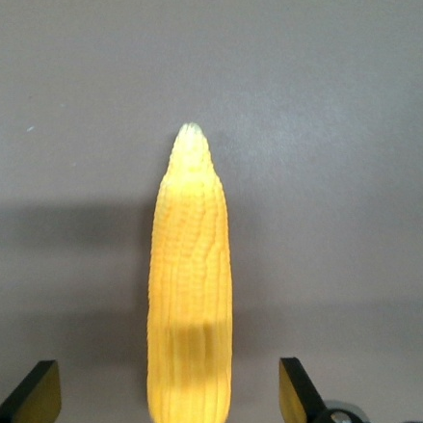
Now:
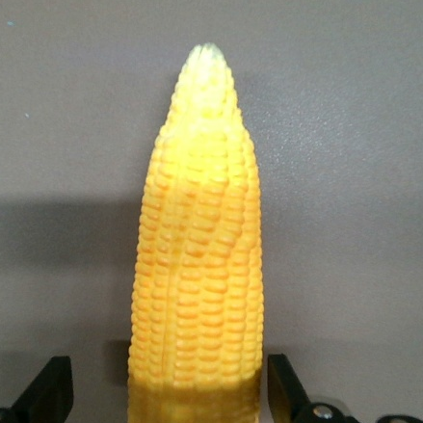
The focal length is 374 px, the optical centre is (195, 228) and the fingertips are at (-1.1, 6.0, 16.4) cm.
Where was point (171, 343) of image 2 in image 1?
[173, 309]
